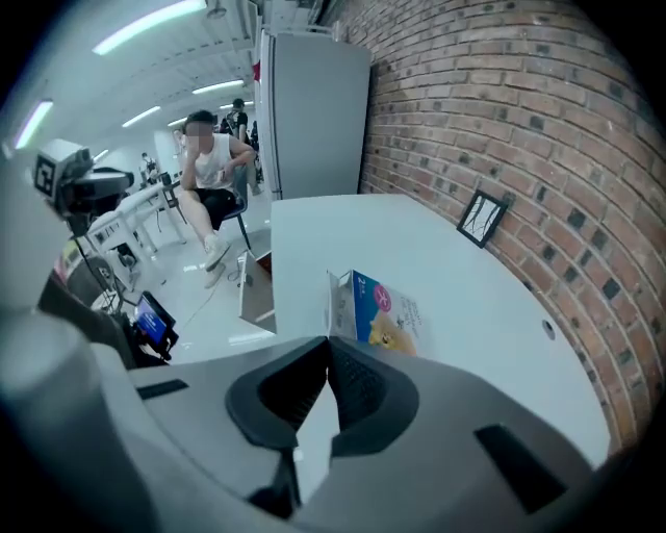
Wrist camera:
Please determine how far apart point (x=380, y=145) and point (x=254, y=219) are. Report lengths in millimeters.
1904mm.
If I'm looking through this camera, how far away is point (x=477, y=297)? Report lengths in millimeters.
256mm.
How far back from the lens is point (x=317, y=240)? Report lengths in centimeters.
37.2cm.
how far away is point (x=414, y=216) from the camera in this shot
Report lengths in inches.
20.4in.
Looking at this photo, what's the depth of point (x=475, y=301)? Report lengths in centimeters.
24.9cm.
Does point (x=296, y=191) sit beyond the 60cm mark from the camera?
Yes.
